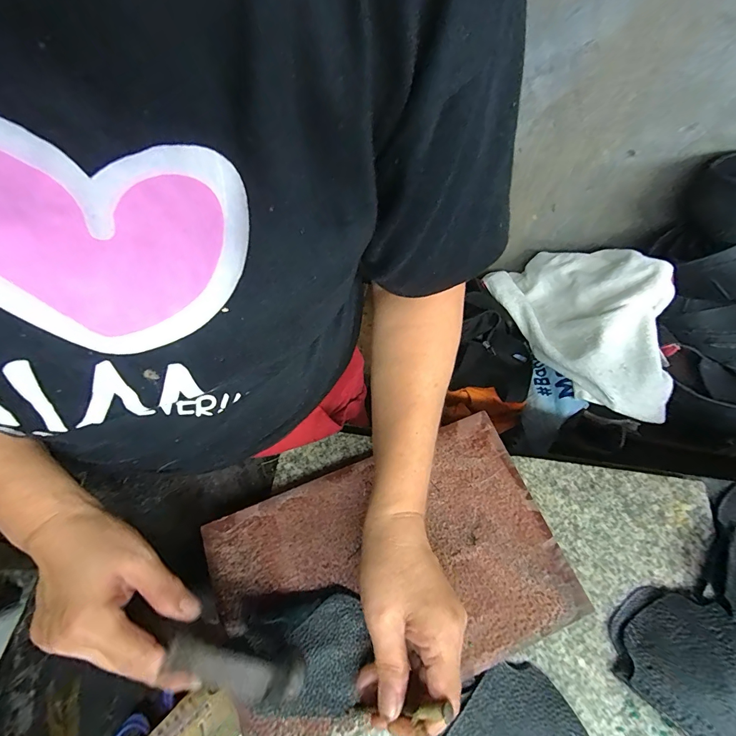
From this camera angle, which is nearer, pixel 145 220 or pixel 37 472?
pixel 145 220

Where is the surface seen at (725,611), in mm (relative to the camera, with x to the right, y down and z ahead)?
(282, 192, 303)

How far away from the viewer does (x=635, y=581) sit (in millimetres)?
330

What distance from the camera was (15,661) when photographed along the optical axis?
32.1cm

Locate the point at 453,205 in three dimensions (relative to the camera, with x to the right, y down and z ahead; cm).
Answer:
(4.7, -8.9, 21.1)

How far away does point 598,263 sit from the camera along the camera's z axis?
63.6cm

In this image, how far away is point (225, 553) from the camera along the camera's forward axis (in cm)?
32.4

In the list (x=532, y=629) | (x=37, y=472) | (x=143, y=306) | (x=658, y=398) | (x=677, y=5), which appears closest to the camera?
(x=143, y=306)

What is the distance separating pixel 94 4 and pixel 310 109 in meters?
0.066

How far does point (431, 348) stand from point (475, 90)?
0.181m

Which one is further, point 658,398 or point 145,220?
point 658,398

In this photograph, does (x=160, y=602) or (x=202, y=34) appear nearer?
(x=202, y=34)

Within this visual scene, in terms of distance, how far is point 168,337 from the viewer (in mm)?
191

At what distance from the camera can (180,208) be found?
6.19 inches

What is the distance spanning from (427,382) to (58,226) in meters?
0.237

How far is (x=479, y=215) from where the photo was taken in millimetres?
236

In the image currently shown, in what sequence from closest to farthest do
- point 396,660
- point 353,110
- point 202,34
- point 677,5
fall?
point 202,34
point 353,110
point 396,660
point 677,5

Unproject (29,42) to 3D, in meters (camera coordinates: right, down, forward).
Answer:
(-0.098, -0.094, 0.111)

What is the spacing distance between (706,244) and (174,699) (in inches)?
32.84

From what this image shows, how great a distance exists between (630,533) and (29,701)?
52.8 cm

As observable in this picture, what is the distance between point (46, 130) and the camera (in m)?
0.126

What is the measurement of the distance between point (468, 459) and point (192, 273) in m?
0.284

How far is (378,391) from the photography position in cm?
32.3
